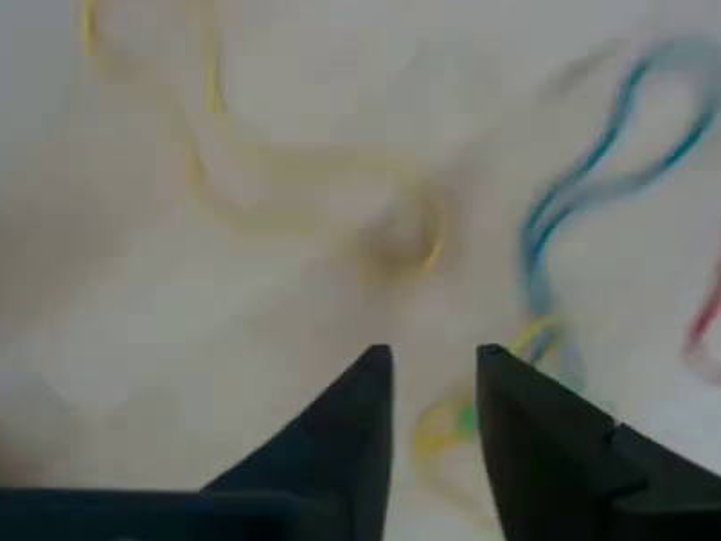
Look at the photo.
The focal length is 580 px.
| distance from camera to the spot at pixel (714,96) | 7.7 in. |
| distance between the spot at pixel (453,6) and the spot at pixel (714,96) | 3.7 in. |
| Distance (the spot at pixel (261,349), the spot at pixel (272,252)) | 1.5 in. |
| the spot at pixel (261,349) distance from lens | 8.8 in. |
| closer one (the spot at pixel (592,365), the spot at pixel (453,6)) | The spot at pixel (453,6). |
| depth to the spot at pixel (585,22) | 7.5 in. |
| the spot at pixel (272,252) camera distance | 8.4 in. |
